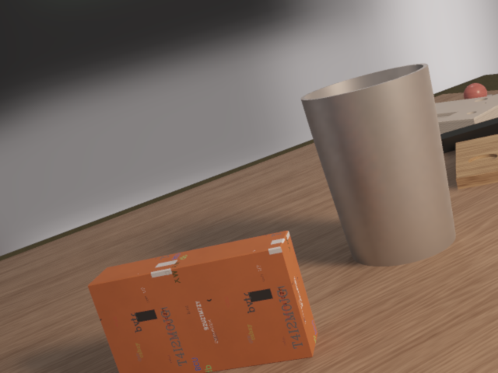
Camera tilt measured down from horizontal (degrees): 12
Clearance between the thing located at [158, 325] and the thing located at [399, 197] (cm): 11
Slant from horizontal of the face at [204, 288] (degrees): 90
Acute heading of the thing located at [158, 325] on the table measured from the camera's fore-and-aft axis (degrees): 74
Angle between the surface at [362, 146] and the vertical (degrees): 3
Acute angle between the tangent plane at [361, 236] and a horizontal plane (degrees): 86
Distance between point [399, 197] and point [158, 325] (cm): 23
